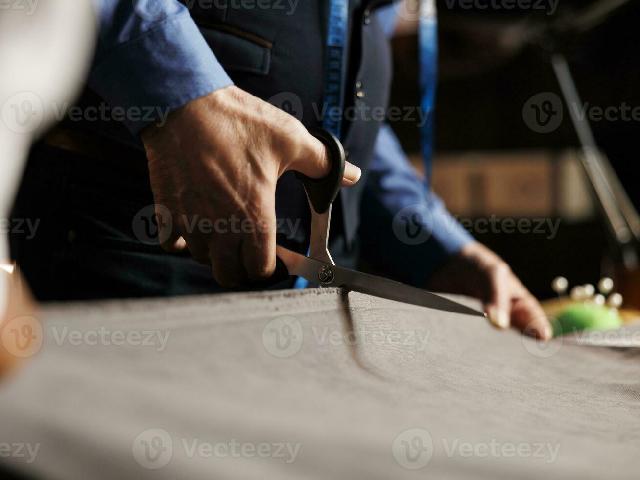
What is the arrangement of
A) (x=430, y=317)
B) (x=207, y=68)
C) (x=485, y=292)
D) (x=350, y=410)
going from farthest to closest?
(x=485, y=292), (x=430, y=317), (x=207, y=68), (x=350, y=410)

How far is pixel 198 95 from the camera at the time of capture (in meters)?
0.27

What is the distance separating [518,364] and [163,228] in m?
0.25

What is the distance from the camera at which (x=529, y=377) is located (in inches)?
12.4

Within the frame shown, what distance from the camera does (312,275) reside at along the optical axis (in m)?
0.31

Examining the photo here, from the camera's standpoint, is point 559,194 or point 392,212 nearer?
point 392,212

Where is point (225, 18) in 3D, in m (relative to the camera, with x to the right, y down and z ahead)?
(-0.06, -0.14, 0.33)

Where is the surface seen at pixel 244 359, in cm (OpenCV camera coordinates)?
(-3, 5, 22)

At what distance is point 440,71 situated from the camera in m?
1.52

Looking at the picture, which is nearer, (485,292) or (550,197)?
(485,292)

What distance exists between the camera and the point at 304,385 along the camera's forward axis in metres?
0.23

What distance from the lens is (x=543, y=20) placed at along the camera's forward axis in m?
1.01

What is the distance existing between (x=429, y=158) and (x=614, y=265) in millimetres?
495

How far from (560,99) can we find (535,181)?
301mm

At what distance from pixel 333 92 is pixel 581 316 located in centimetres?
45

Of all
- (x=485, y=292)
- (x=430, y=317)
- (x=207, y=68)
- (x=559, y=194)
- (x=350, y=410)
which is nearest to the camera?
(x=350, y=410)

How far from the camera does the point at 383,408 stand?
217 millimetres

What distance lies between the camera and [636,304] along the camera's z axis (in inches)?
31.5

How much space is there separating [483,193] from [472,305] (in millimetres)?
1128

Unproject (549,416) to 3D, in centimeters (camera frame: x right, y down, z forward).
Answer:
(10, 8, 24)

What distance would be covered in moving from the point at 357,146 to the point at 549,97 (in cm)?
142

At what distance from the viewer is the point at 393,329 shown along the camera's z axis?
319mm

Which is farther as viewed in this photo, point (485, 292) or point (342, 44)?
point (485, 292)
